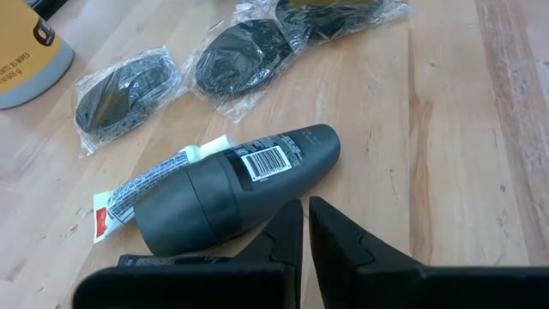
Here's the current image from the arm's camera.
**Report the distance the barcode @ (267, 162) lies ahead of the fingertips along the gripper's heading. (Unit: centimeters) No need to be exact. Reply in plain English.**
Roughly 4 cm ahead of the tips.

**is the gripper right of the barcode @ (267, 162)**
yes

